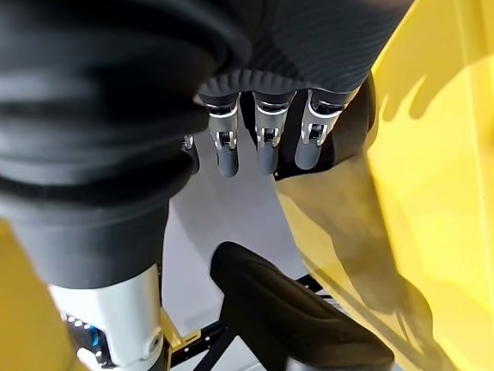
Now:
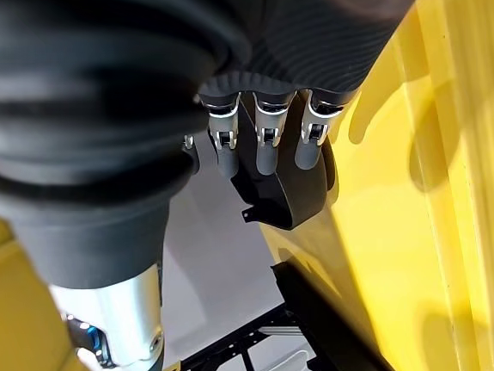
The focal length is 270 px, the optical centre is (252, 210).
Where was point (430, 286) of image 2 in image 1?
[472, 211]
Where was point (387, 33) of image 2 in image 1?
on the gripper
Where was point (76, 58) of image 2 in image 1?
on the gripper
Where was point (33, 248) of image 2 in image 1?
on the gripper
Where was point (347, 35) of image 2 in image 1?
on the gripper
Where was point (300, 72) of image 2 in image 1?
on the gripper
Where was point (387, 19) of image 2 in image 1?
on the gripper
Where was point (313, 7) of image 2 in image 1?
on the gripper
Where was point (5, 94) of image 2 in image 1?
on the gripper
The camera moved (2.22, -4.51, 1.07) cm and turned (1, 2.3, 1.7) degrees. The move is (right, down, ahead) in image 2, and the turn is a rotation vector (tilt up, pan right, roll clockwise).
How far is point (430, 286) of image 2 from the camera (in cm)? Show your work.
Same point in image 1: (472, 211)
Lens distortion: small
With the camera's turn undone = (472, 211) rotated by (-1, -2.3, -1.7) degrees = (455, 209)
Disparity in y = 209 - 286 = -77 px
Pixels from centre = 209 - 210 = -1 px
Depth = (focal length * move down - pixels from centre * move ahead) / disparity = (270 * (-4.51) - (-1) * 1.07) / (-77) = (-1217.7 - (-1.07)) / (-77) = -1216.63 / (-77) = 15.8 cm
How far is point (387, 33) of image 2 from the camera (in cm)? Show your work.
Same point in image 1: it moves with the camera, so can't triangulate
Depth by eye ≈ 7.2 cm
